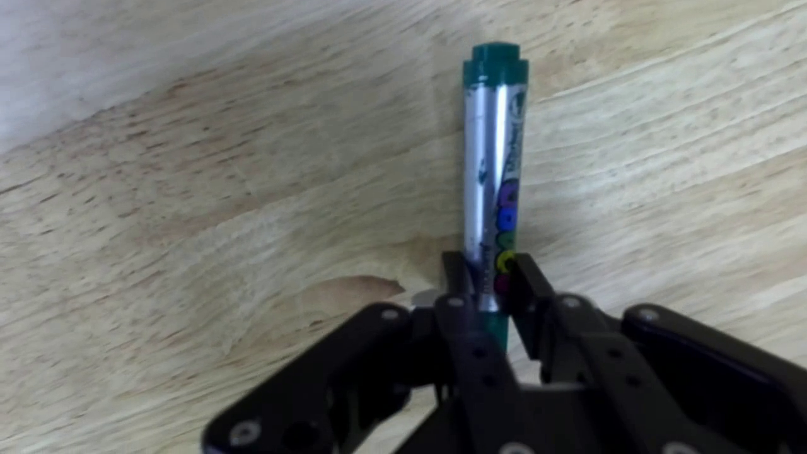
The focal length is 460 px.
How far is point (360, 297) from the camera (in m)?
0.18
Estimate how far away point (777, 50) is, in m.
0.16
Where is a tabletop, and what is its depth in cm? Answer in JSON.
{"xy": [189, 221], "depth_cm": 17.2}
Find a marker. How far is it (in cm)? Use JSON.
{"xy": [494, 157], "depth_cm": 14.5}
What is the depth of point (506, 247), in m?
0.16
